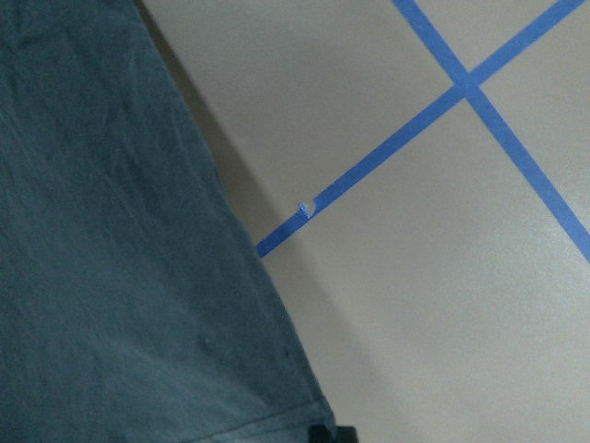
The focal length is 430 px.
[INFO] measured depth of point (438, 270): 0.286 meters
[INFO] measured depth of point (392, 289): 0.293 meters
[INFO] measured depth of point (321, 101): 0.273 meters
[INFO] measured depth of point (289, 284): 0.302 meters
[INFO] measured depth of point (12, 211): 0.288 meters
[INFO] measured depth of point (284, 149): 0.283 meters
